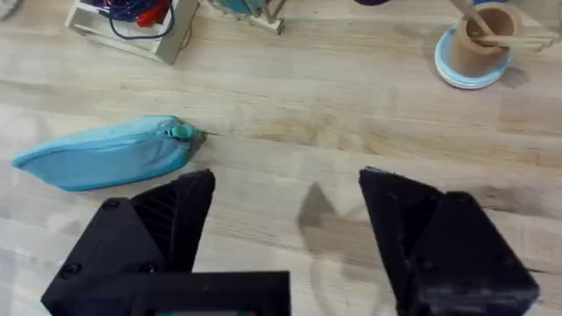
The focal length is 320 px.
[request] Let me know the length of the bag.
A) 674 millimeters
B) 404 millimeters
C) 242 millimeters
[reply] C)
